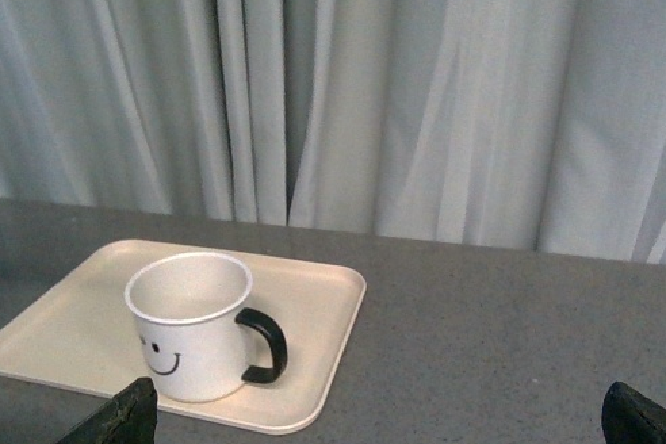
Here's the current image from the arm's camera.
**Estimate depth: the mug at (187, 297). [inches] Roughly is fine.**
18in.

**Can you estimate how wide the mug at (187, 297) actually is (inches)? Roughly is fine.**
3in.

